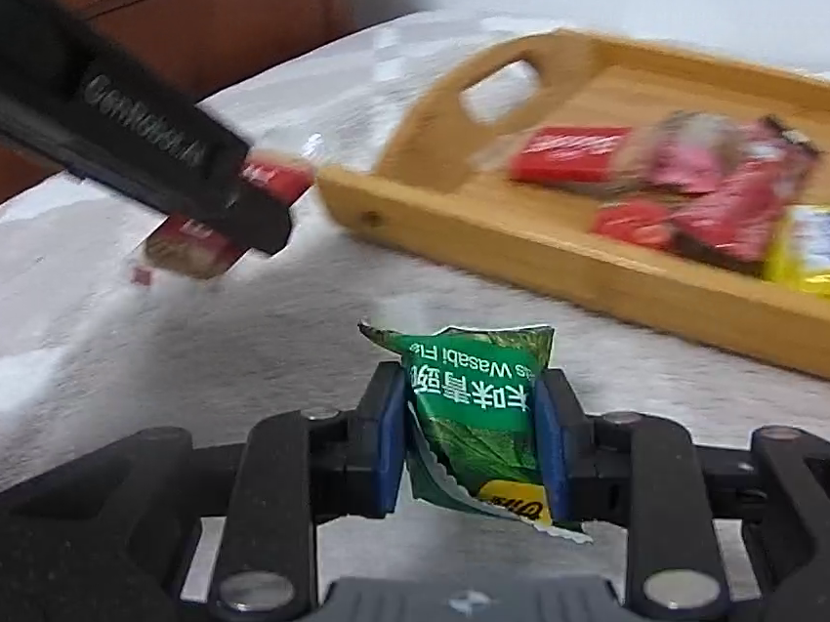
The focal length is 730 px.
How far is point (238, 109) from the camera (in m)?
0.460
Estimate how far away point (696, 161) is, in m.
0.293
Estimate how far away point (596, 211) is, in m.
0.295
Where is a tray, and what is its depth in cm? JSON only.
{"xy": [429, 198], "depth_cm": 26.6}
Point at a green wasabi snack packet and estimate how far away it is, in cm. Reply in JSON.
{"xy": [472, 445], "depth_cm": 12.0}
